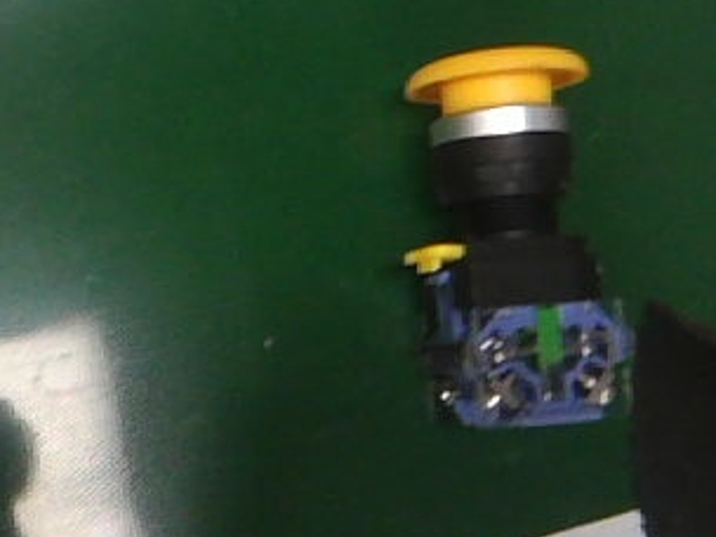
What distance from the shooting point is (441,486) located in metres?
0.259

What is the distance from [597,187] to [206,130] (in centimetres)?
9.2

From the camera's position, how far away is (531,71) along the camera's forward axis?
0.819ft

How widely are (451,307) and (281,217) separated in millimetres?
41

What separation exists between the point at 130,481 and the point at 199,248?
0.164 feet

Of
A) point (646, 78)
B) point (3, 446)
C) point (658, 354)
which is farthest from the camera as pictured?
point (646, 78)

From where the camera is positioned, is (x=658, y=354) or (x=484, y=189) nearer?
(x=658, y=354)

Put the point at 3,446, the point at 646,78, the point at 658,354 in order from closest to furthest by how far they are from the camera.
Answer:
1. the point at 658,354
2. the point at 3,446
3. the point at 646,78

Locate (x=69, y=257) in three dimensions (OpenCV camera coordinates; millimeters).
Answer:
(-61, -2, 241)

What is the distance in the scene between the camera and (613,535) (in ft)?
1.099

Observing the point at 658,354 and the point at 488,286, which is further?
the point at 488,286

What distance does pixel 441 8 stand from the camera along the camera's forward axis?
0.271 metres

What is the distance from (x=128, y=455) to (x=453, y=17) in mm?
124

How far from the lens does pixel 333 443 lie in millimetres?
252

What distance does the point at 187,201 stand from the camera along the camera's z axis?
9.82 inches

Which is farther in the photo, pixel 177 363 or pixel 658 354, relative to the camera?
pixel 177 363

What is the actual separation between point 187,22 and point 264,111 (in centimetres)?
2.7

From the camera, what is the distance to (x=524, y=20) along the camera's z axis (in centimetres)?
27.4

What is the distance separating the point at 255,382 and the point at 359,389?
0.90 inches

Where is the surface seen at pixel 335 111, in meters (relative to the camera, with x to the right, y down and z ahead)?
(-0.005, -0.036, 0.262)

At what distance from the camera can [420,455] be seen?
0.846 ft

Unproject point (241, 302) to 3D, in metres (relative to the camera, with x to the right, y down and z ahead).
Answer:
(-0.025, 0.007, 0.250)

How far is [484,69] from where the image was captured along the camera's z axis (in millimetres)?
247
